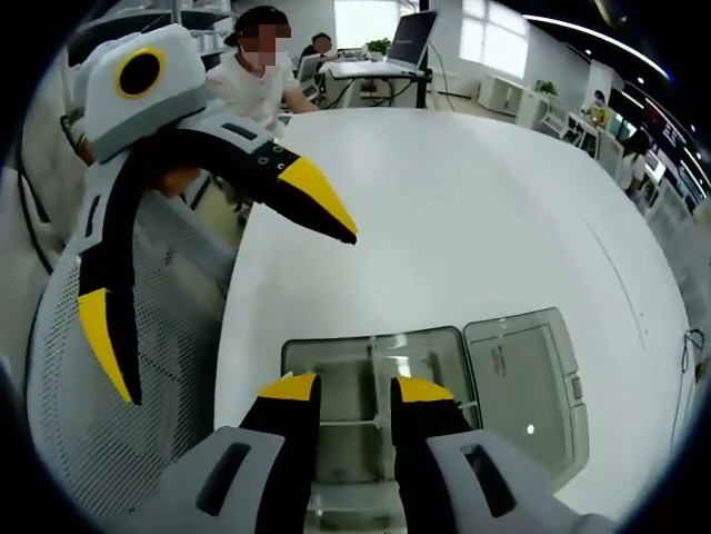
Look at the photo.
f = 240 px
<question>Does point <417, 131> appear closer to the camera than point <421, 358> in this picture? Yes or no?</question>
<answer>no</answer>
<question>Please report the distance between the lens and point <366, 204>.</question>
<answer>It's roughly 11.1 in from the lens.</answer>
<question>Between point <530, 368> and point <421, 358>, how far is it?</question>
<answer>Close to 3.7 in.</answer>
<question>Work out how far point <470, 266> is from the camera's viewpoint.</question>
<answer>Point <470, 266> sits about 8.8 in away.</answer>
